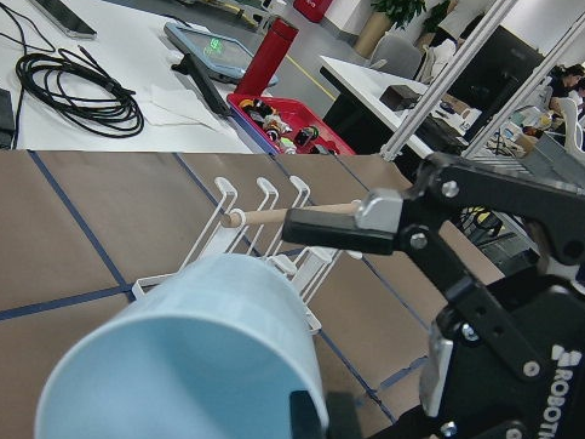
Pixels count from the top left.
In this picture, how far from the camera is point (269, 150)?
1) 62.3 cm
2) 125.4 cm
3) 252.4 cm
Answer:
2
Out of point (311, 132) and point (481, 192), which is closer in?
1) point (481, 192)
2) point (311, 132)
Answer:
1
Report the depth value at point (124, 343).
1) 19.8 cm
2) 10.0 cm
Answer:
1
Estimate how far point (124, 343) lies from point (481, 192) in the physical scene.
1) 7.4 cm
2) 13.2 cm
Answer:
2
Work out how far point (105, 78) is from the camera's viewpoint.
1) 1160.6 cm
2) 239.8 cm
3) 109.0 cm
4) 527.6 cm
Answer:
3
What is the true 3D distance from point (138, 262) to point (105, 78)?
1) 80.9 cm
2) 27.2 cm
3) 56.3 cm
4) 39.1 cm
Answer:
3
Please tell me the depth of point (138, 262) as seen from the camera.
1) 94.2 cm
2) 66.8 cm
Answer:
2
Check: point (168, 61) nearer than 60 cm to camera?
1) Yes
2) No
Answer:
2
